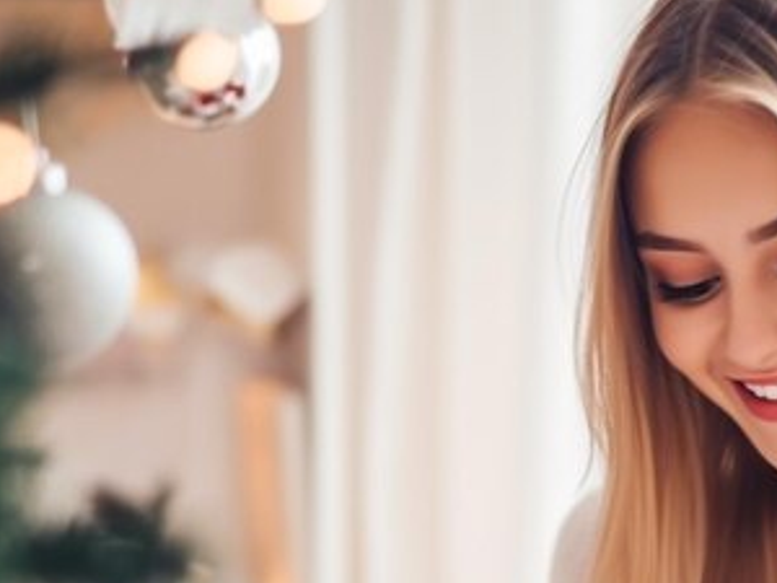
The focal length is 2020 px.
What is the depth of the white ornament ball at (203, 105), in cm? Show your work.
Endpoints: (127, 73), (280, 41)
Actual size ≈ 8.2 cm
Size in the image = √((280 − 127)² + (73 − 41)²) = 156 px
Distance = focal length × actual size ÷ size in the image = 2020 × 8.2 ÷ 156 = 106.2 cm
